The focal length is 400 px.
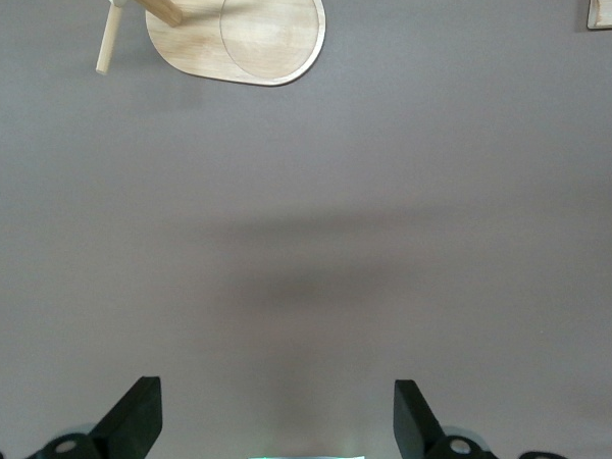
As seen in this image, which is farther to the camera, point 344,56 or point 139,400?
point 344,56

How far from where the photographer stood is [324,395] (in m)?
0.613

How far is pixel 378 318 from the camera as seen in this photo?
1.891ft

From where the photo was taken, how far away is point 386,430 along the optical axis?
2.058ft

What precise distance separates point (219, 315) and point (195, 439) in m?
0.235

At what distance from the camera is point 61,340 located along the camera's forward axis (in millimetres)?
604

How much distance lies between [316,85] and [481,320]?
1.325 feet

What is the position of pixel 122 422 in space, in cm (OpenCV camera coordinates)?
(-5.5, 5.8, 11.7)

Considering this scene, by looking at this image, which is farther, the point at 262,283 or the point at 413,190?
the point at 262,283

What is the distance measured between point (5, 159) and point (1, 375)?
35.2 centimetres

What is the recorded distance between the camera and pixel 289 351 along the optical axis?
0.596 metres

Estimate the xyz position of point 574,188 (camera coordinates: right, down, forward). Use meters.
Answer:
(0.355, -0.055, 0.520)

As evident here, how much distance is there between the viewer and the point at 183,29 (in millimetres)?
484

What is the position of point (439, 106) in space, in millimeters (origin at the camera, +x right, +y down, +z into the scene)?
(168, -155, 500)

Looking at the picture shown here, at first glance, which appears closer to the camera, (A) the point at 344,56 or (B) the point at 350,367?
(A) the point at 344,56

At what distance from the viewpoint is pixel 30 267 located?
0.574 m

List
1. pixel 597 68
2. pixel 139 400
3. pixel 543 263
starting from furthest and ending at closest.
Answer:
pixel 543 263 → pixel 597 68 → pixel 139 400

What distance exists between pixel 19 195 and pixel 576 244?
0.774m

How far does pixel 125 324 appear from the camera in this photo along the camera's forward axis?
0.593m

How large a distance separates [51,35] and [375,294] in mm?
543

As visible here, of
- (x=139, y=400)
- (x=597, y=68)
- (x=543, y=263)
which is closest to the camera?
(x=139, y=400)

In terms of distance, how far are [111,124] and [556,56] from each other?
0.566 metres

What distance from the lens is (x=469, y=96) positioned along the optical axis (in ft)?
1.628
